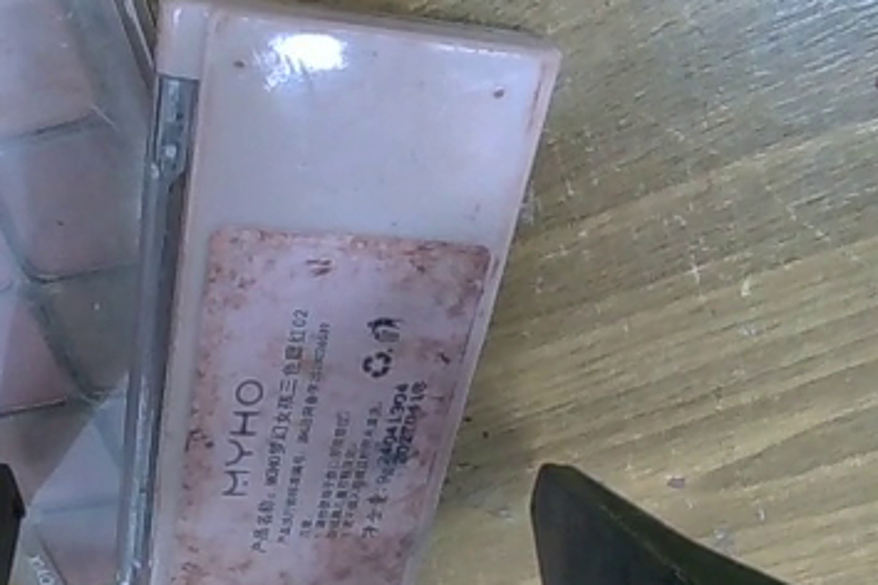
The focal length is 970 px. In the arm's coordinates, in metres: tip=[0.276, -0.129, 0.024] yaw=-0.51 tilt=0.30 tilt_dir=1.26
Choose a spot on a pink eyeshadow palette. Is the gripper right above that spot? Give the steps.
Pink eyeshadow palette: pixel (321, 425)
Spot straight below the gripper: (272, 483)
Error right in the image ≈ 0.008 m
Error up in the image ≈ 0.019 m
Image right, in the arm's axes = (cos(yaw), sin(yaw)) = (cos(-0.51), sin(-0.51)) = (0.873, -0.488)
Image up, in the arm's axes = (-sin(yaw), cos(yaw)) = (0.488, 0.873)
Move = error right × image right + error up × image up = 0.008 × (0.873, -0.488) + 0.019 × (0.488, 0.873) = (0.016, 0.013) m
New position = tip + move = (0.276, -0.129) + (0.016, 0.013) = (0.292, -0.116) m
Distance to move = √(0.016² + 0.013²) = 0.021 m
Lined up (within 0.02 m)? 0.021 ≥ 0.02, so no
